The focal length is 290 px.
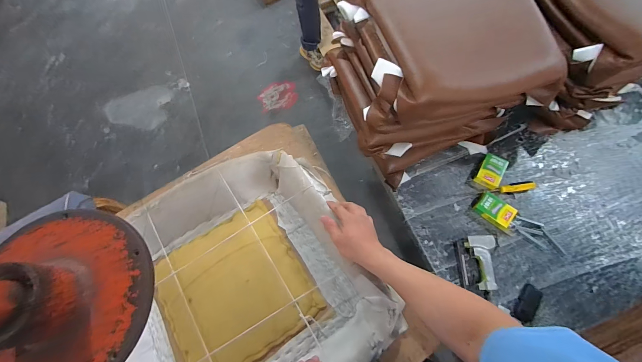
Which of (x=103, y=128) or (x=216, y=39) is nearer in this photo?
(x=103, y=128)

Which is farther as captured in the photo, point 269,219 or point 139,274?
point 269,219

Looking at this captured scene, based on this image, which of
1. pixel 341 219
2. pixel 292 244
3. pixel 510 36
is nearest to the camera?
pixel 341 219

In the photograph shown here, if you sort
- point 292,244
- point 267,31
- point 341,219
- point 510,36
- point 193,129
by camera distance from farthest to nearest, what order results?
point 267,31 → point 193,129 → point 510,36 → point 292,244 → point 341,219

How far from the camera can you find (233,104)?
2055 millimetres

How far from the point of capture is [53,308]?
7.64 inches

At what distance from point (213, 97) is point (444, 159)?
1713 millimetres

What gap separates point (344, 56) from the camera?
3.331ft

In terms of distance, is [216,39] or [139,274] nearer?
[139,274]

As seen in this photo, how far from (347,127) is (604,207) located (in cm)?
92.4

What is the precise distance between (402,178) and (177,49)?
2.196m

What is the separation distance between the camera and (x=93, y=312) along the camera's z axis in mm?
216

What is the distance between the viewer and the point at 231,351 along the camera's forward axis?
1.922 feet

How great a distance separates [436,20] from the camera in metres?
0.883

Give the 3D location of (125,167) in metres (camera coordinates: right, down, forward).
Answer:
(-1.312, -0.093, 1.912)

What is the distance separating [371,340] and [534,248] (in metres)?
0.702

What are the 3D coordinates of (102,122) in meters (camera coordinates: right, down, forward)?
(-1.584, -0.426, 2.067)

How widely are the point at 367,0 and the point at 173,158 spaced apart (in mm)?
1627

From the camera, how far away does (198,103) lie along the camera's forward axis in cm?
208.7

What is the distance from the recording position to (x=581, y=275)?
0.875 m

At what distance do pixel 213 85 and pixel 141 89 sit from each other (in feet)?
1.908

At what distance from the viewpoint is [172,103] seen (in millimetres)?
2120

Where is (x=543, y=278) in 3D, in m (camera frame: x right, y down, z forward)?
(0.687, 0.302, 0.881)
